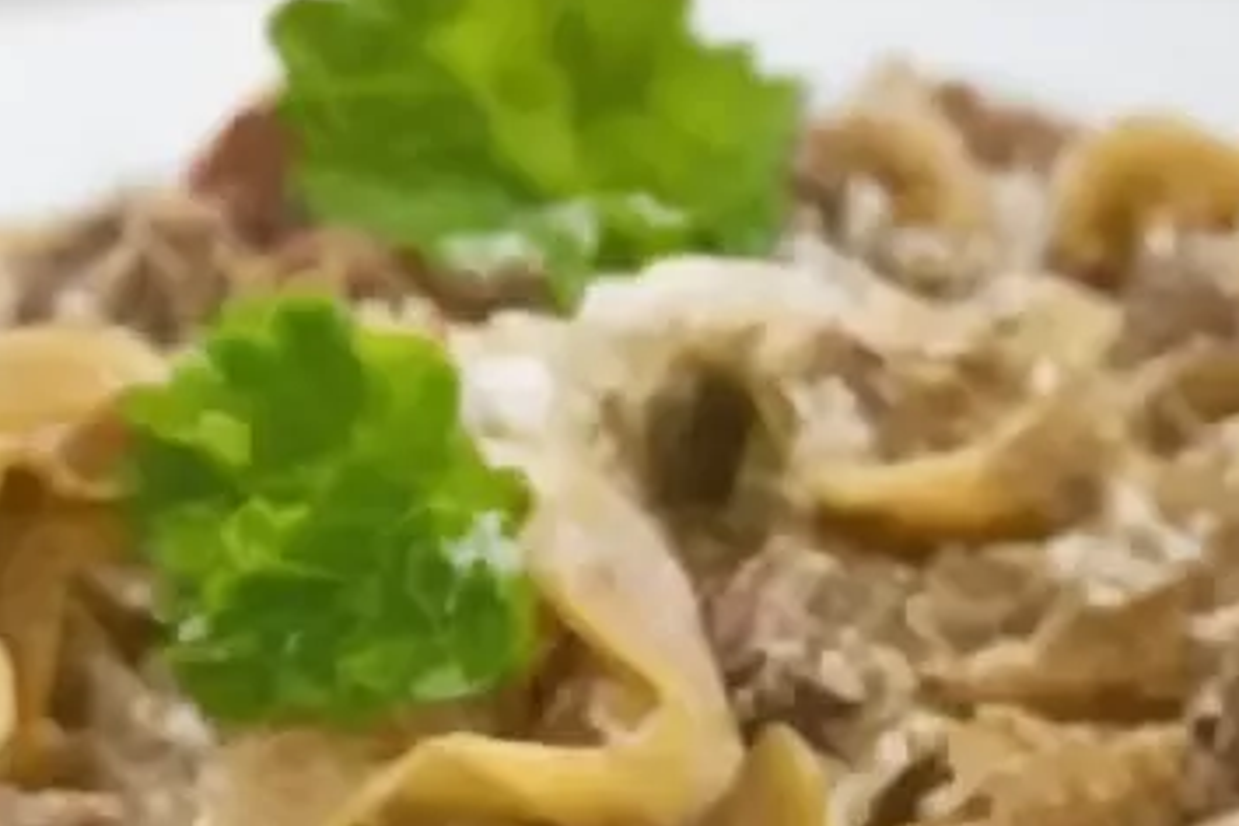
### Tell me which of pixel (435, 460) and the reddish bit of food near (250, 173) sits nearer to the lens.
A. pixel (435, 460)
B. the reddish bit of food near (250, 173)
A

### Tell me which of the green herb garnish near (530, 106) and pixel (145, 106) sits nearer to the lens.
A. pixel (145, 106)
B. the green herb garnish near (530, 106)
B

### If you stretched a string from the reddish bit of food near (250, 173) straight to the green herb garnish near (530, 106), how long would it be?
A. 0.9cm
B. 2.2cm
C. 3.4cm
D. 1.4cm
C

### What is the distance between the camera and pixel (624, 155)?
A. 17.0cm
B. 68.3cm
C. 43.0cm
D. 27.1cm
C

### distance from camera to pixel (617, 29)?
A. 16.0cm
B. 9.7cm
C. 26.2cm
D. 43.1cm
D

